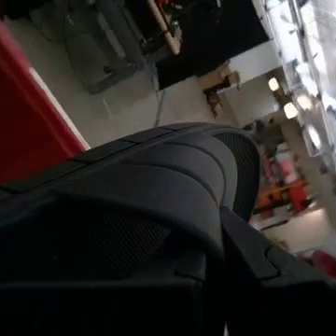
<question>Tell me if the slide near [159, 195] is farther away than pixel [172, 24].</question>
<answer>no</answer>
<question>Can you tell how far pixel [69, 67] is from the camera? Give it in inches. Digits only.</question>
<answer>95.9</answer>
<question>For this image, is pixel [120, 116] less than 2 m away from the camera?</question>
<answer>no</answer>
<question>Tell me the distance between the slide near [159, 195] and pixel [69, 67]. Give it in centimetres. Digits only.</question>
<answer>259.9</answer>
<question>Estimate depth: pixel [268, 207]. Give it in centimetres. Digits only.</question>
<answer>284.8</answer>
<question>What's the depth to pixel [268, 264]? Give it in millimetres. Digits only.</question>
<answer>63</answer>
